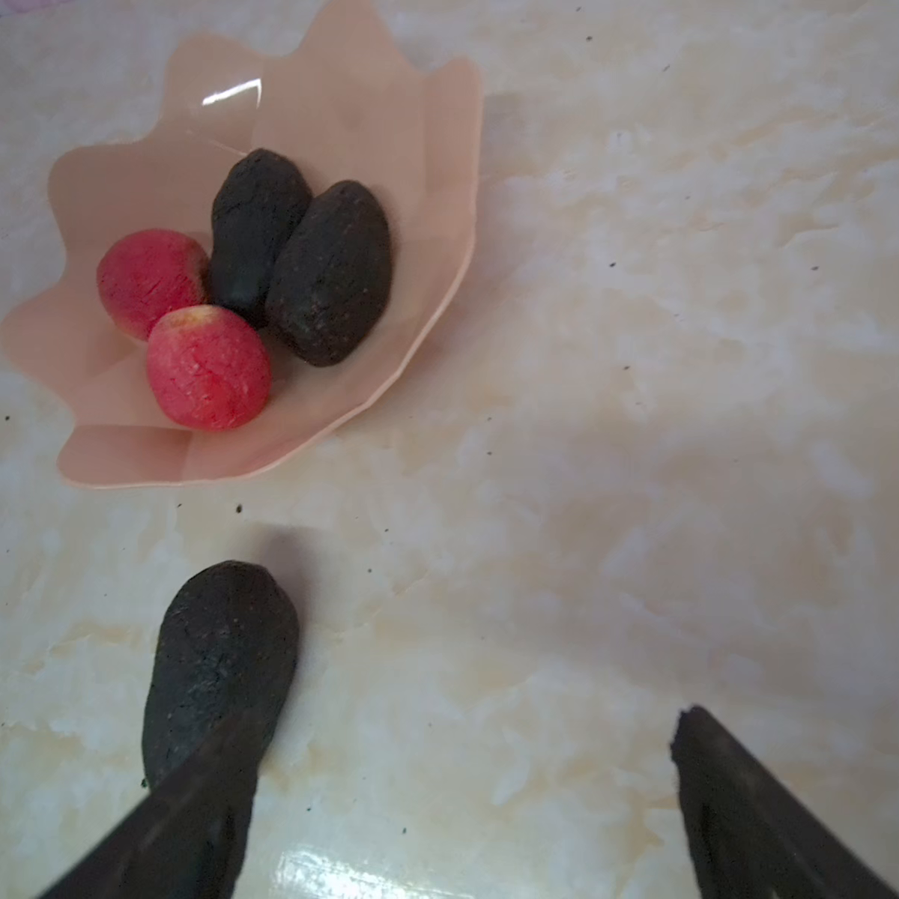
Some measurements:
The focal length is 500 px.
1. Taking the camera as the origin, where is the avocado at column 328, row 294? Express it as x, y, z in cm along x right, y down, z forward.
-6.0, -6.5, 22.7
